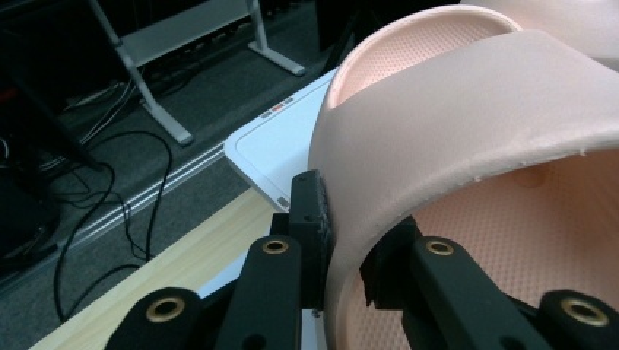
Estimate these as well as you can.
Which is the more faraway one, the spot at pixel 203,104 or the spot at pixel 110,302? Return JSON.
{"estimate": "spot at pixel 203,104"}
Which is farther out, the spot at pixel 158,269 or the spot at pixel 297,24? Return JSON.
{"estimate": "spot at pixel 297,24"}
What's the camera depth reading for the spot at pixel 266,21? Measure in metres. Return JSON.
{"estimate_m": 2.24}
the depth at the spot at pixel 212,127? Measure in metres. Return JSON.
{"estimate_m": 1.60}
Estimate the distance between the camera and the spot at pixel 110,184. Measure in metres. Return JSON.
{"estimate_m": 1.42}
